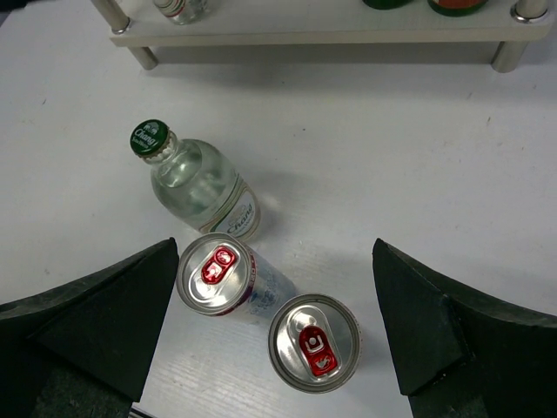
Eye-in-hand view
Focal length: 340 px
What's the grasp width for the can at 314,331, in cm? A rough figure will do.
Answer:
About 5cm.
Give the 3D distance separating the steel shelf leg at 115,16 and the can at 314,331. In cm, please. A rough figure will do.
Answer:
Around 45cm.
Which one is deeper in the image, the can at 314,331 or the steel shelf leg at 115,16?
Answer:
That's the steel shelf leg.
